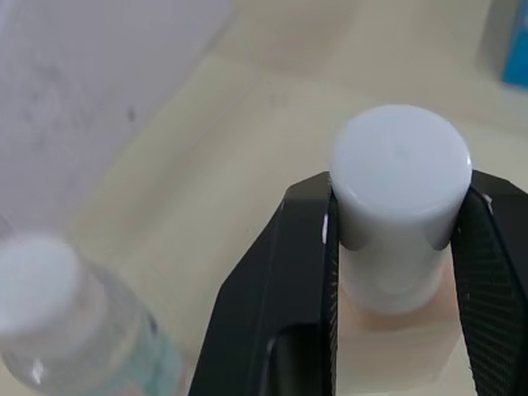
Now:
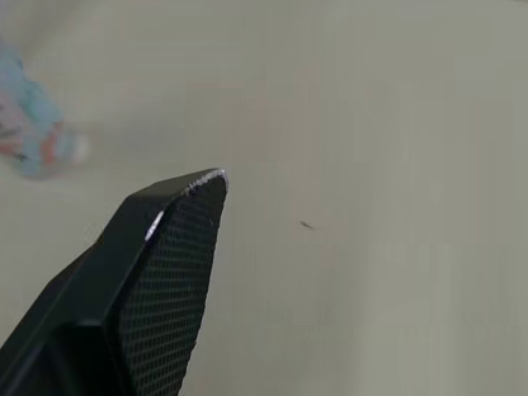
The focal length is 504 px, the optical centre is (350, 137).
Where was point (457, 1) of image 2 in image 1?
out of view
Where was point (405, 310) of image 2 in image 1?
out of view
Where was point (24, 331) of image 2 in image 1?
on the gripper
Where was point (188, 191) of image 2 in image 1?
on the gripper
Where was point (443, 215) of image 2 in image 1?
out of view
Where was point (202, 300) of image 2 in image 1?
on the gripper
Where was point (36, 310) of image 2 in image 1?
on the gripper
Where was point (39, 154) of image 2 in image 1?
out of view
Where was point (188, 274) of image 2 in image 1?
on the gripper
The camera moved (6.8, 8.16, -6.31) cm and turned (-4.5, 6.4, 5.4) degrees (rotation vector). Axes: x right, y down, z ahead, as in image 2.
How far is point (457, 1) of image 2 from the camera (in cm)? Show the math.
Match in image 1: out of view, so can't triangulate
Estimated depth ≈ 32.4 cm
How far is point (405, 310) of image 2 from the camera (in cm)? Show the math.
Match in image 1: out of view, so can't triangulate
Estimated depth ≈ 21.3 cm
